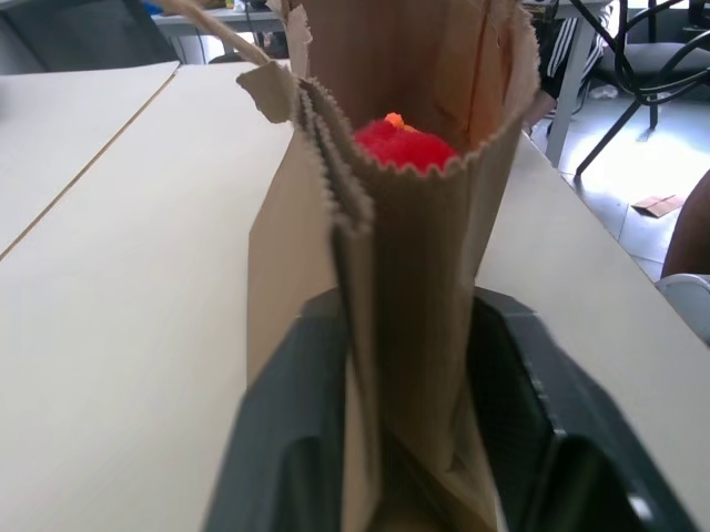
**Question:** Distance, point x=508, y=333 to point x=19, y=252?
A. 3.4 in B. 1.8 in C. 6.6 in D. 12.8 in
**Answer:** D

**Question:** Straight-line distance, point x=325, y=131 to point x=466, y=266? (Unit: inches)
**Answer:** 1.2 in

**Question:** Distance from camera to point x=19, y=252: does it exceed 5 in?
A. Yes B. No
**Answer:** A

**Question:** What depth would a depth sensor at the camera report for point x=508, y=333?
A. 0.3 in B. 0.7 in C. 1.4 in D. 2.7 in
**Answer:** D

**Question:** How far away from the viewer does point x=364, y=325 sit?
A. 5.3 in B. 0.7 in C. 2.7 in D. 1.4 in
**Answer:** C

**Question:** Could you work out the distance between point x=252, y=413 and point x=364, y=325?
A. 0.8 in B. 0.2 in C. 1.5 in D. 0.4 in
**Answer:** A

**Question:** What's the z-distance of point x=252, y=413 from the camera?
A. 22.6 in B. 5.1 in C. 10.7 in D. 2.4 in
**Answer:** D

